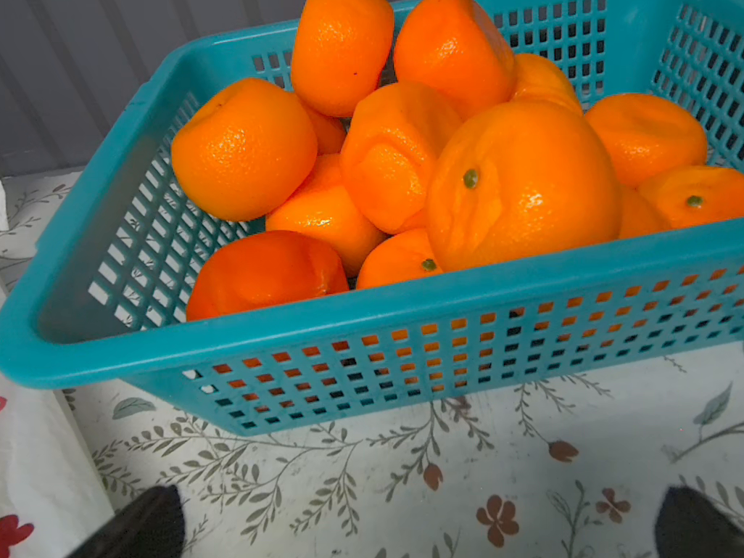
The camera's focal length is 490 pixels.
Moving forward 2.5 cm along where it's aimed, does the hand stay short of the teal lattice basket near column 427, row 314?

yes

